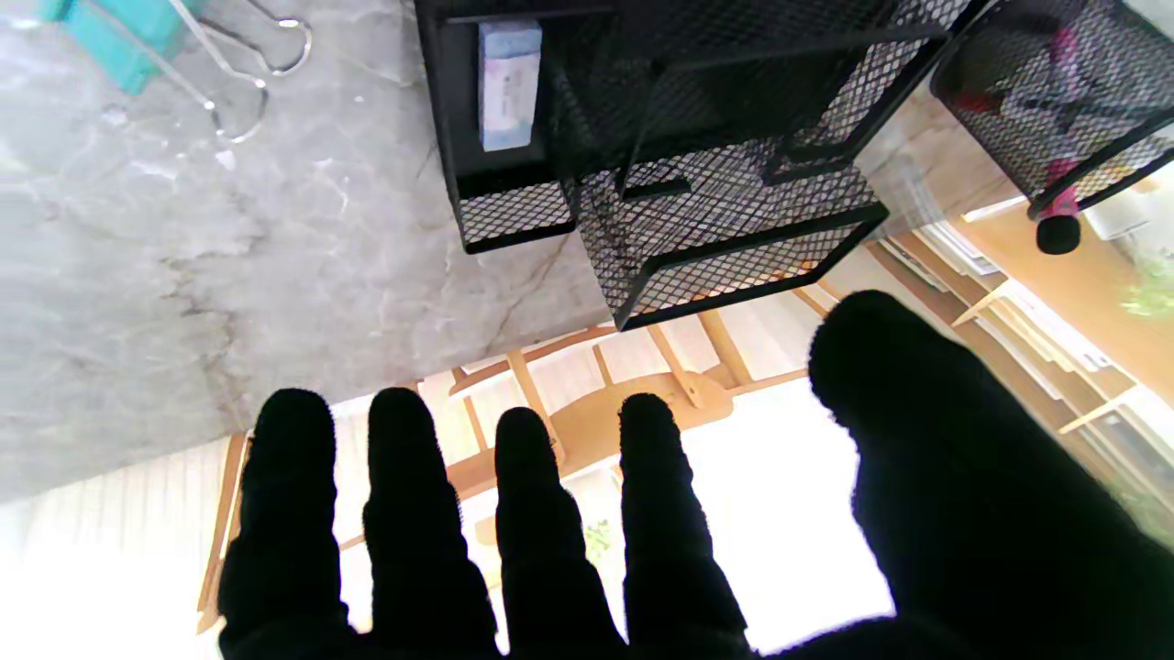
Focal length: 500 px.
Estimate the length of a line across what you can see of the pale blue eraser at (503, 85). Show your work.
True size ≈ 2.2 cm
Edge pixels: (479, 85), (537, 85)
Size in pixels = 537 − 479 = 58 px
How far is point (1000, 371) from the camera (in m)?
0.415
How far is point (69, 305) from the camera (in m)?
0.220
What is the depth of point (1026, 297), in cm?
46.5
